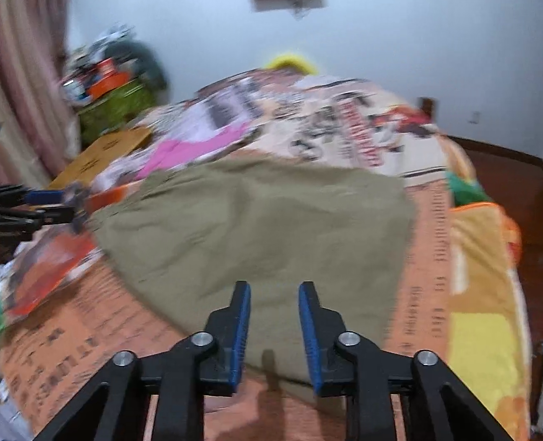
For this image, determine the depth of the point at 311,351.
0.081 m
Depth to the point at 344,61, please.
1.272 m
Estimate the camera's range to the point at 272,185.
0.353 m
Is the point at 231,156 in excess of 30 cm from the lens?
yes
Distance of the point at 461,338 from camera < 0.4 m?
yes
